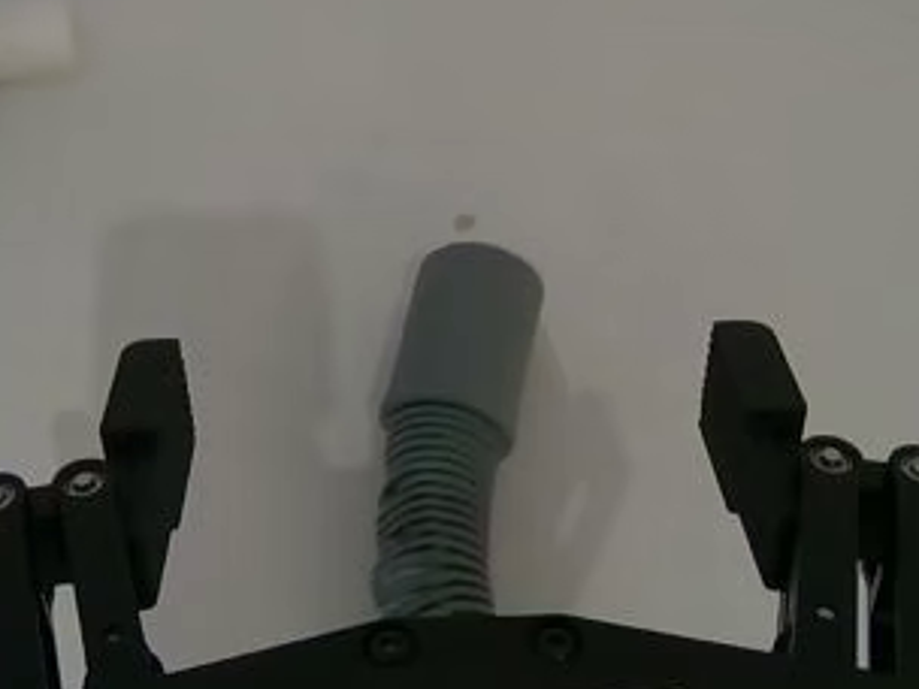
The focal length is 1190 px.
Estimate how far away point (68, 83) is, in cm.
28.7
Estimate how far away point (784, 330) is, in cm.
26.4
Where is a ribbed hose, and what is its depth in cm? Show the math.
Position in the image: (442, 451)
Opposite edges: (382, 506), (488, 516)
Apparent span = √((488 - 382)² + (516 - 506)²) = 106 px
True span ≈ 1.8 cm
Distance = focal length · true span / apparent span = 1190 · 1.8 / 106 = 20.2 cm
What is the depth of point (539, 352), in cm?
25.6
